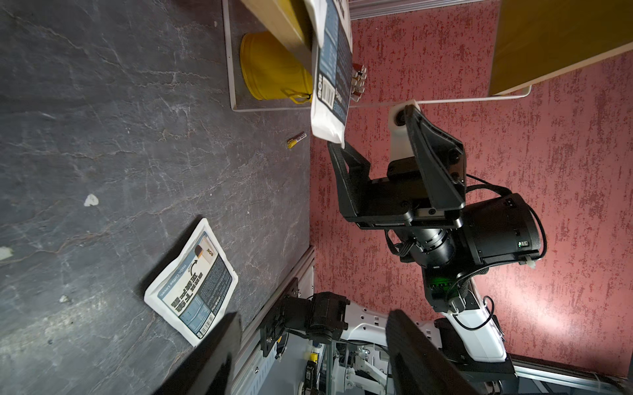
The gripper-frame vertical offset from the gripper line to the yellow cup at (275, 76) comes out to 88 millimeters up.
With respect to the fingers, the yellow cup at (275, 76) is located on the left.
